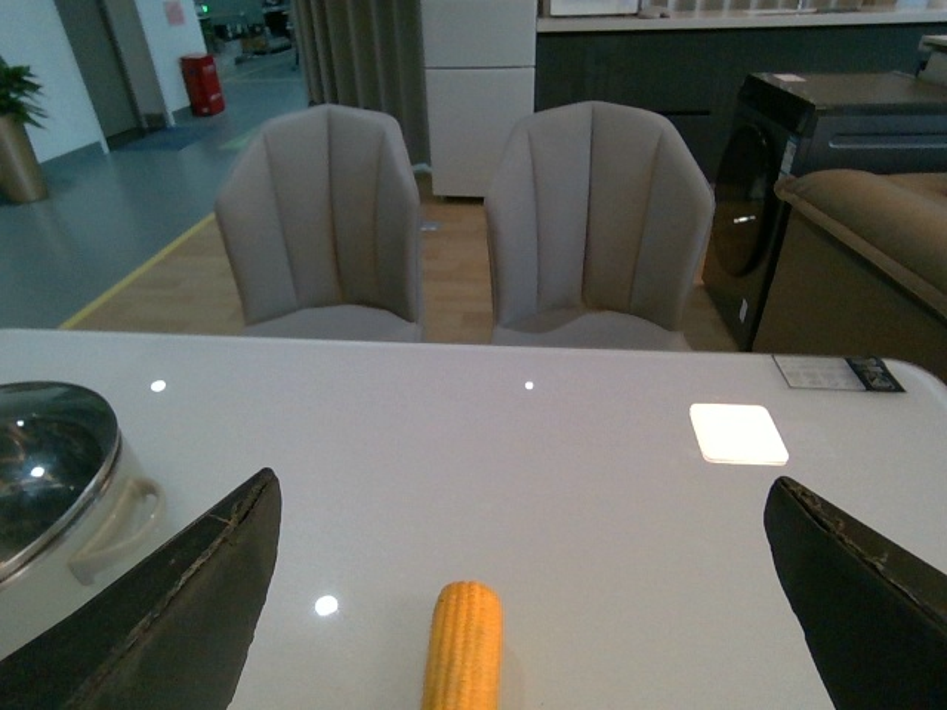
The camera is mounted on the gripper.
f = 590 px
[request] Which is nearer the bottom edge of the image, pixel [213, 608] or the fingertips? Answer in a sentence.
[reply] Pixel [213, 608] is nearer the bottom of the image than the fingertips.
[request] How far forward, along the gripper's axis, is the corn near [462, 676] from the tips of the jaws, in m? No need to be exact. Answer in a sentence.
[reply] In the pointing direction, the distance still to close between the jaws and the corn near [462, 676] is 0.14 metres.
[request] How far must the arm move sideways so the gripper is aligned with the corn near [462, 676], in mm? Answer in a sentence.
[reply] The lateral move that lines the hand up with the corn near [462, 676] is 16 millimetres left.
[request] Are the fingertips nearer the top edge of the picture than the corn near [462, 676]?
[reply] Yes.
